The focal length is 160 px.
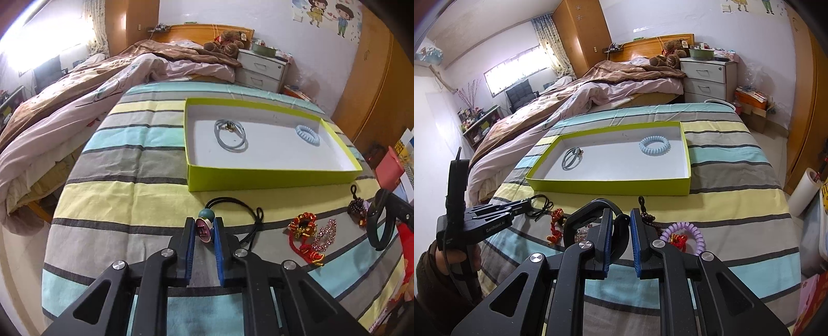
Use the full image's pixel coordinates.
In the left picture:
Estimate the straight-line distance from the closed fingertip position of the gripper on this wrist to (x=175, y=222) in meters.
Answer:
0.025

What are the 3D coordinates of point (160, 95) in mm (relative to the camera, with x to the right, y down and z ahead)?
(-94, -181, 293)

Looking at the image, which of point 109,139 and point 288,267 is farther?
point 109,139

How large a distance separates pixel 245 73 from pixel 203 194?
52.14 inches

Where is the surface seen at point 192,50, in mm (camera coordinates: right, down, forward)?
(-114, -1102, 998)

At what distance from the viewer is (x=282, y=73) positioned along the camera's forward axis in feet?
3.008

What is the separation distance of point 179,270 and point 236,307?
67mm

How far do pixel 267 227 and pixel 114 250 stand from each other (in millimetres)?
138

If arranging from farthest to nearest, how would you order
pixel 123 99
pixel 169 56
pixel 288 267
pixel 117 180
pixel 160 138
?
pixel 169 56 → pixel 123 99 → pixel 160 138 → pixel 117 180 → pixel 288 267

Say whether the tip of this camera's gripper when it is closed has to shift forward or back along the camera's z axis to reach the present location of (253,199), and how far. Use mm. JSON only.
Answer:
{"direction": "forward", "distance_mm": 24}

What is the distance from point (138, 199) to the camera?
0.138 meters

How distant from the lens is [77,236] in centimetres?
10.3

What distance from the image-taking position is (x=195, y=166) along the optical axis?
127 millimetres

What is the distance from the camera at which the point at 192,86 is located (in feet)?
1.090

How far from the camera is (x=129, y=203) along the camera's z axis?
0.441ft

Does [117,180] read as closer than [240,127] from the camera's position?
Yes

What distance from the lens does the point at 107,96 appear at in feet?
1.427

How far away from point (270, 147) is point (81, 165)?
253 millimetres

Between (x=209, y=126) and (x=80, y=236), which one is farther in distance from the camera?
(x=209, y=126)

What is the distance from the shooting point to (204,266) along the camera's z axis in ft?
0.365

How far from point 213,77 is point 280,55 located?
662mm

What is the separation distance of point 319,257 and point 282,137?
0.620ft

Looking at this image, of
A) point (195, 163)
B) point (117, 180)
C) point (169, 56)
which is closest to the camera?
point (117, 180)

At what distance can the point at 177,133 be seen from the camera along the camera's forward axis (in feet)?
0.685

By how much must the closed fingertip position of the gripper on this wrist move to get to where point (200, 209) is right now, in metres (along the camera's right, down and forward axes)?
(-0.004, -0.009, 0.011)

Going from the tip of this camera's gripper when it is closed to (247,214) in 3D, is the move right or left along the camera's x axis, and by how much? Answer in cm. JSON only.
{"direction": "right", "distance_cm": 4.0}

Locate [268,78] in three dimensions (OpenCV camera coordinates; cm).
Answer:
(50.2, -81.3, 100.4)
